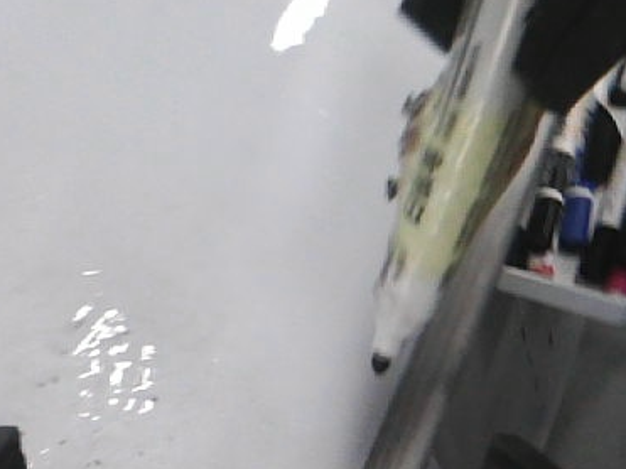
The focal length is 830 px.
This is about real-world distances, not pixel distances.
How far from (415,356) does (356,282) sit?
35 millimetres

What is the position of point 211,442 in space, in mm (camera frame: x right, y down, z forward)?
(-33, 68, 267)

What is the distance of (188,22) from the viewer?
0.976 feet

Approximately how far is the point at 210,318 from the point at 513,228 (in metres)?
0.131

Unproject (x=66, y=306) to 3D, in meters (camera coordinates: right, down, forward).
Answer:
(-0.077, 0.023, 0.257)

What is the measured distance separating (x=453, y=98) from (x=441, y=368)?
0.588ft

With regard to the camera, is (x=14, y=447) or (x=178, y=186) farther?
(x=178, y=186)

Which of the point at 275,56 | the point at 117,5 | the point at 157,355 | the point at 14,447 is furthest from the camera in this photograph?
the point at 275,56

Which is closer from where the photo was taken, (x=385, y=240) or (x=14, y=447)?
(x=14, y=447)

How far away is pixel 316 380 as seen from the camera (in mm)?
288

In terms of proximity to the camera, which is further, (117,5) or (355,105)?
(355,105)

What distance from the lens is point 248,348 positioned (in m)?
0.280

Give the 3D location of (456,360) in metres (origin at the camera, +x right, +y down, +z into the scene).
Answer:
(0.052, 0.046, 0.308)

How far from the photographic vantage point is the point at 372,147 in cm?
32.1

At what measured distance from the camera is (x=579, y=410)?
120.4 centimetres

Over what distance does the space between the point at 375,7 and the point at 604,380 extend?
3.304ft

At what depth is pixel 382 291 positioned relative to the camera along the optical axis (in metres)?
0.176

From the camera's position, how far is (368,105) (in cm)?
32.4

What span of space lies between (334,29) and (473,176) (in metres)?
0.190

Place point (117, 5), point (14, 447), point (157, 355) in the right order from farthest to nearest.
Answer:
point (117, 5) → point (157, 355) → point (14, 447)

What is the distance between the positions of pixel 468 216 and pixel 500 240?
178 mm

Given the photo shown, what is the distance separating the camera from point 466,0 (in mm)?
138

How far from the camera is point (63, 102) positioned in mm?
271
